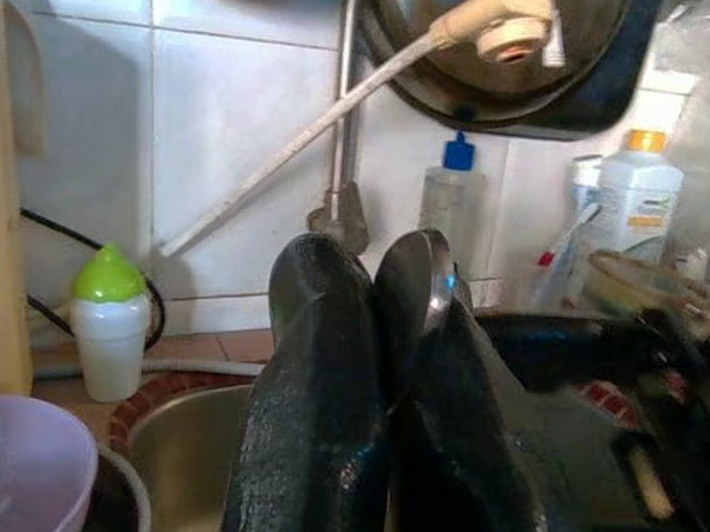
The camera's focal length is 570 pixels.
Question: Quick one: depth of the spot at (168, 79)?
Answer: around 0.461 metres

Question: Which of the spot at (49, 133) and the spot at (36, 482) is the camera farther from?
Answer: the spot at (49, 133)

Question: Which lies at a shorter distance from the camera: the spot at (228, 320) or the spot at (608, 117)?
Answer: the spot at (228, 320)

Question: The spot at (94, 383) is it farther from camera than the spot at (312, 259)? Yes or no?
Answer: yes

